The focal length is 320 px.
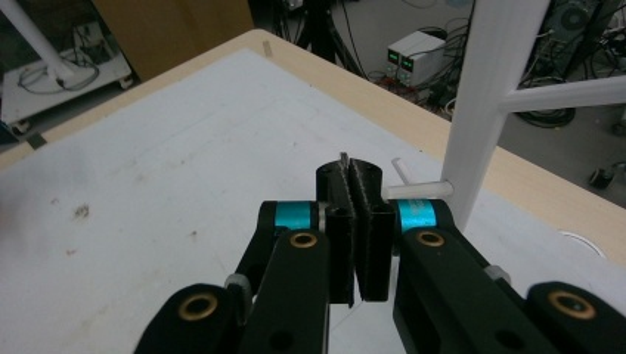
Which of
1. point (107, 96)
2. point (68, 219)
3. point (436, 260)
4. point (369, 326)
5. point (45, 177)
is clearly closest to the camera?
point (436, 260)

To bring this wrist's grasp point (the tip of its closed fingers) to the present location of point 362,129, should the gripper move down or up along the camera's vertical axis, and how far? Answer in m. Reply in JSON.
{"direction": "up", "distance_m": 0.068}

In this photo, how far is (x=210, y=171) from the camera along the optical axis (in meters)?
0.388

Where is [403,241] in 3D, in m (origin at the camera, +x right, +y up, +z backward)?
(0.021, -0.014, -0.072)

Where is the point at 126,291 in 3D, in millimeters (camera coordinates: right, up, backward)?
(-176, -108, -301)

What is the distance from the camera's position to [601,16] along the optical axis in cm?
127.5

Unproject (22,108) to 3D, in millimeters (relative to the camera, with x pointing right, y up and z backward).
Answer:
(-1572, 379, -1732)

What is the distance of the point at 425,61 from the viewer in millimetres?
1472

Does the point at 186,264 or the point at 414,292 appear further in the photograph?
the point at 186,264

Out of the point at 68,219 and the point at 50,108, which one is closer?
the point at 68,219

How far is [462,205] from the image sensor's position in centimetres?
16.4

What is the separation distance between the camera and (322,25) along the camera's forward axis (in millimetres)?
1398

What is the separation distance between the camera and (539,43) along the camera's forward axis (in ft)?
4.536

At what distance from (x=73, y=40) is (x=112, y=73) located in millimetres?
412

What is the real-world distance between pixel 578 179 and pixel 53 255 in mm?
1458

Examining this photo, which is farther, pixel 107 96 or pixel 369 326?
pixel 107 96

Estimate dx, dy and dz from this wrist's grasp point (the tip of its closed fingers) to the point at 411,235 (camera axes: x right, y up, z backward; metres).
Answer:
(0.013, -0.005, 0.041)

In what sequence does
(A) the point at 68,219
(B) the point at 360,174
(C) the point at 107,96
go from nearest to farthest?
(B) the point at 360,174, (A) the point at 68,219, (C) the point at 107,96

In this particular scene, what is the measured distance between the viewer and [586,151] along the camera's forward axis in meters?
1.198

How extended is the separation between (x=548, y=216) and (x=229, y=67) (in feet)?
1.613

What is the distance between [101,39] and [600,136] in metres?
2.533

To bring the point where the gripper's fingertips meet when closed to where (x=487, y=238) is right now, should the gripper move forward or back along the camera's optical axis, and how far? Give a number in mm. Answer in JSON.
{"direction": "forward", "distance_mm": 163}

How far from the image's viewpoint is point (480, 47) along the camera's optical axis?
0.368ft

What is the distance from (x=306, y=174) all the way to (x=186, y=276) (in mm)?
159

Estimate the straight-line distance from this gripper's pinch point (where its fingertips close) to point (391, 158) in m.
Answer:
0.256

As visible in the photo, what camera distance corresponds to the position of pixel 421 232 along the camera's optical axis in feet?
0.239

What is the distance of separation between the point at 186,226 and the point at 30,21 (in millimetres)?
2095
